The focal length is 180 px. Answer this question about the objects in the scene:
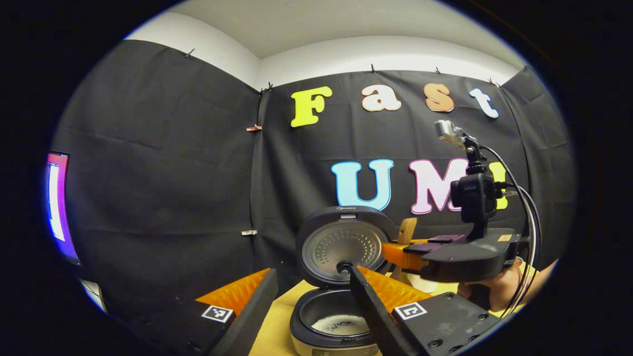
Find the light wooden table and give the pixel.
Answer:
(272, 345)

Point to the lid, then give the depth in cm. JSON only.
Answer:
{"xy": [344, 246], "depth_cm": 40.2}

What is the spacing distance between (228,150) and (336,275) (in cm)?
90.1

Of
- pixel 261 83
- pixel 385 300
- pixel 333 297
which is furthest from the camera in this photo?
pixel 261 83

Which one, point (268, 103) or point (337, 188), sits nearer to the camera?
point (337, 188)

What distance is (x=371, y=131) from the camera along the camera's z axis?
3.053ft

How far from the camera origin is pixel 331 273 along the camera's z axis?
0.41m

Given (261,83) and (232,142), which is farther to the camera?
(261,83)

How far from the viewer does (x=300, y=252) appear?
396mm

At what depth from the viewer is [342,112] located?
99.6 centimetres

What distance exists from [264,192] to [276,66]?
1.47 meters

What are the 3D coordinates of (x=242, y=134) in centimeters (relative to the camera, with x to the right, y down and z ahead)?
(-47.2, -32.0, 103.1)

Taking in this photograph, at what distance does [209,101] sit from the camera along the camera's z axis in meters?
0.78

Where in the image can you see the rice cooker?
[332, 328]

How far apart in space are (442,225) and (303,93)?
126.4 cm

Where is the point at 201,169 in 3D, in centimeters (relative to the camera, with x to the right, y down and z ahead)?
(-57.2, -5.5, 74.5)

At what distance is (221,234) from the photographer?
31.70 inches

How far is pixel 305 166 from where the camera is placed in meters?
1.02

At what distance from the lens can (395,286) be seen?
95 mm

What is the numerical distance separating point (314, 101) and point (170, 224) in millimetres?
1131
